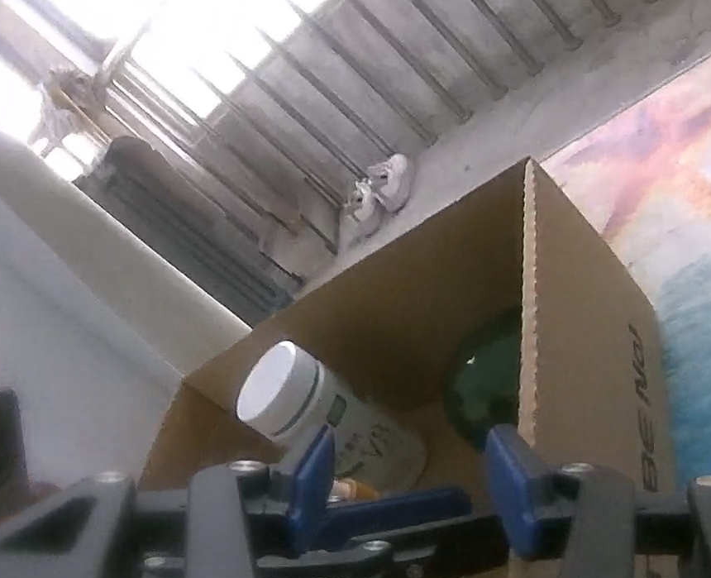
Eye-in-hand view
the point at (x=463, y=418) range from camera: 30 centimetres
direct distance the point at (x=463, y=418)–the point at (x=240, y=3): 196 centimetres
depth reading for the point at (x=125, y=360): 126 centimetres
depth of the point at (x=279, y=48): 201 centimetres
the point at (x=240, y=3) distance to camera: 191 centimetres
greater camera distance (the point at (x=302, y=246), the point at (x=682, y=346)): The point at (x=302, y=246)
depth to the point at (x=226, y=252): 175 centimetres
